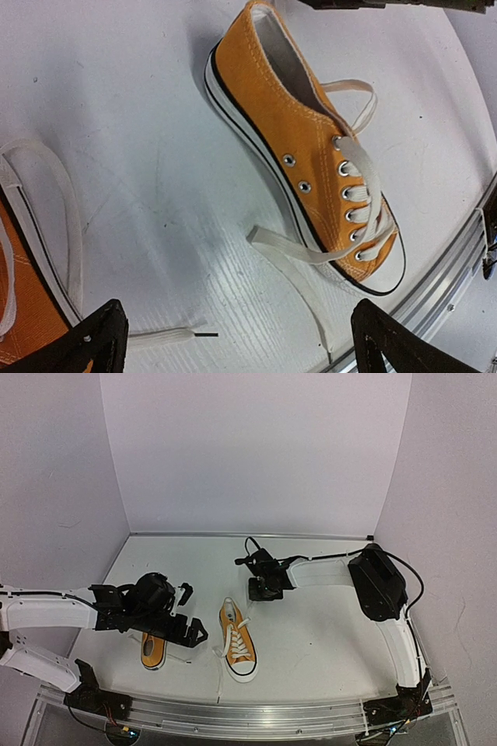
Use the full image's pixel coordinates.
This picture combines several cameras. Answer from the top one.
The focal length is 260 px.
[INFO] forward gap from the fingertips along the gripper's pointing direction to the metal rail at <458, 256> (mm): 148
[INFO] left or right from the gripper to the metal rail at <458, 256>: right
